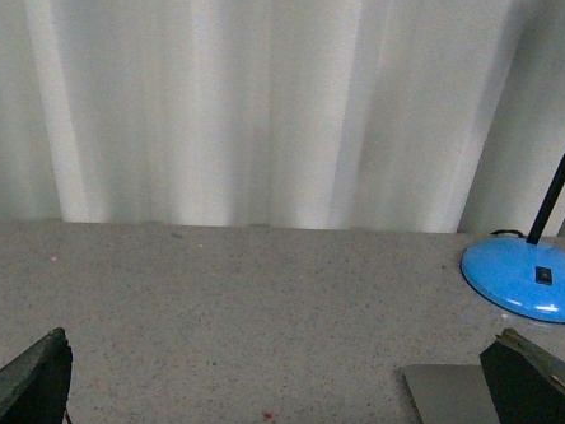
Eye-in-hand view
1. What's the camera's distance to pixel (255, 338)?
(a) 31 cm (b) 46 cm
b
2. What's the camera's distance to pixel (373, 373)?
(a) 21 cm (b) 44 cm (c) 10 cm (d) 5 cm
b
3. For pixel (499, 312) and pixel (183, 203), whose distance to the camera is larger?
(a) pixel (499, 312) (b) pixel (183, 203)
b
